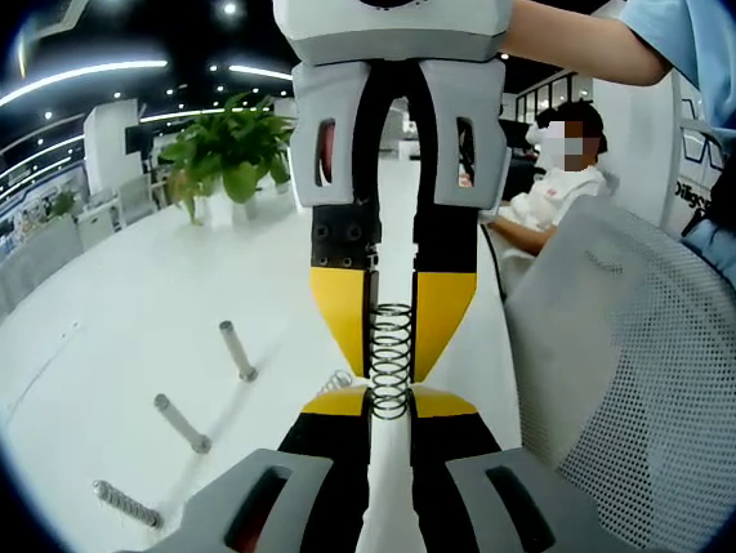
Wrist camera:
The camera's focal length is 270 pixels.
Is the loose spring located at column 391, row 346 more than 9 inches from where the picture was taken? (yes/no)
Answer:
No
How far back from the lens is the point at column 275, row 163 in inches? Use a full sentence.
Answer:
The camera sees the point at column 275, row 163 at a depth of 22.8 inches.
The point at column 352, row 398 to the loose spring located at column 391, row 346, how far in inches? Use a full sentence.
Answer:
The Euclidean distance from the point at column 352, row 398 to the loose spring located at column 391, row 346 measures 1.1 inches.
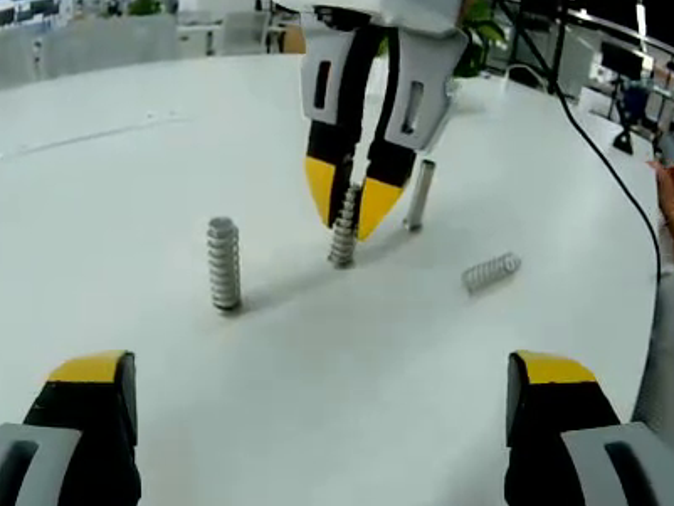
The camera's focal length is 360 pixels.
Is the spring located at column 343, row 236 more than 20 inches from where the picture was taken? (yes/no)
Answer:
No
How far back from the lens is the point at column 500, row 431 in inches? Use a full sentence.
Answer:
The camera sees the point at column 500, row 431 at a depth of 6.1 inches.
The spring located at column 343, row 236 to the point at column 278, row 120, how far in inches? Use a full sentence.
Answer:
The Euclidean distance from the spring located at column 343, row 236 to the point at column 278, row 120 measures 12.7 inches.
